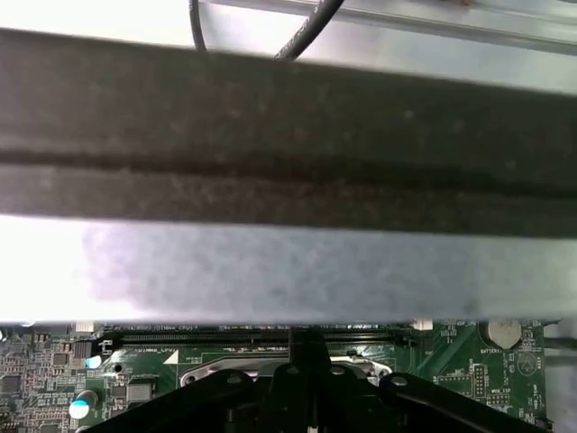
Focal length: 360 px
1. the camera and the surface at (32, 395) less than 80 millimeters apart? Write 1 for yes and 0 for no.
0
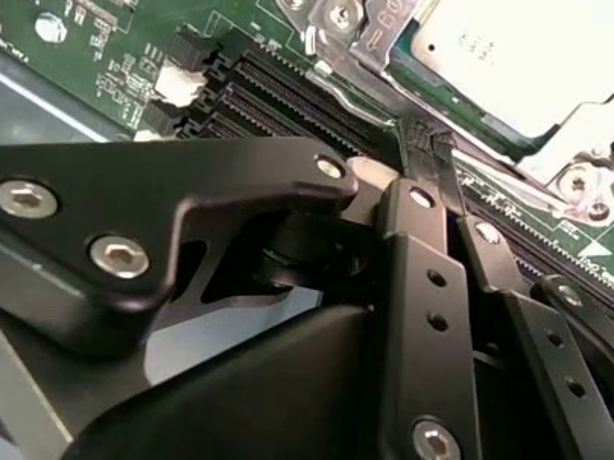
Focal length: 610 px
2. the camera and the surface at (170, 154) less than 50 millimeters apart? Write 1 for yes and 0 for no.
0
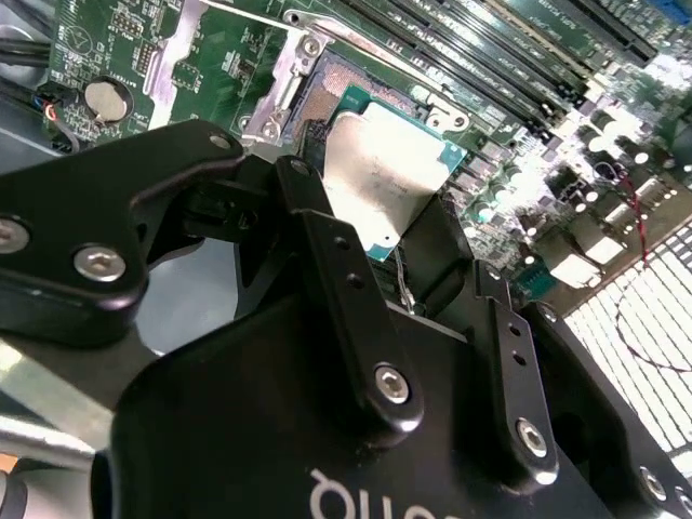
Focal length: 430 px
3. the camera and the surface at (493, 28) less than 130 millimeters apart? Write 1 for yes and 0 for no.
0
